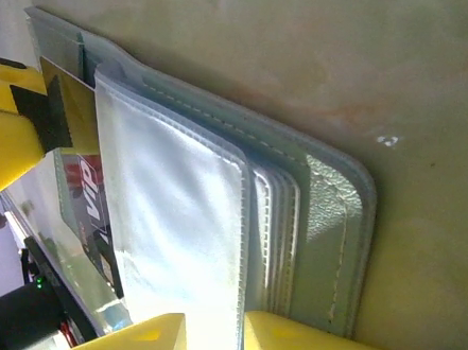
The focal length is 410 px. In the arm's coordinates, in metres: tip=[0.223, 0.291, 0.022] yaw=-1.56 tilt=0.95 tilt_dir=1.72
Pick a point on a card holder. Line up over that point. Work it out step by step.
Card holder: pixel (335, 221)
Where the gripper would land: (236, 318)
Offset right in the picture ≈ 0.017 m
Offset up in the picture ≈ 0.037 m
Picture right, in the arm's axes = (cos(yaw), sin(yaw)) = (cos(-1.56), sin(-1.56)) = (0.011, -1.000)
Picture up, in the arm's axes = (-sin(yaw), cos(yaw)) = (1.000, 0.011)
Move = offset right × picture right + offset up × picture up = 0.017 × (0.011, -1.000) + 0.037 × (1.000, 0.011) = (0.037, -0.017) m
Target = tip + move = (0.223, 0.291) + (0.037, -0.017) = (0.260, 0.274) m
Distance to move = √(0.037² + (-0.017)²) = 0.041 m
Lined up already (within 0.02 m)? 0.041 ≥ 0.02, so no
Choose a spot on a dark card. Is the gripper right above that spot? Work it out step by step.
Dark card: pixel (81, 191)
Where the gripper would land: (236, 318)
Offset right in the picture ≈ -0.088 m
Offset up in the picture ≈ -0.009 m (measured parallel to the ground, though from here the point appears above the landing spot)
Picture right, in the arm's axes = (cos(yaw), sin(yaw)) = (cos(-1.56), sin(-1.56)) = (0.011, -1.000)
Picture up, in the arm's axes = (-sin(yaw), cos(yaw)) = (1.000, 0.011)
Move = offset right × picture right + offset up × picture up = -0.088 × (0.011, -1.000) + (-0.009) × (1.000, 0.011) = (-0.010, 0.088) m
Target = tip + move = (0.223, 0.291) + (-0.010, 0.088) = (0.213, 0.379) m
Distance to move = √((-0.010)² + 0.088²) = 0.089 m
Lined up (within 0.02 m)? 0.089 ≥ 0.02, so no
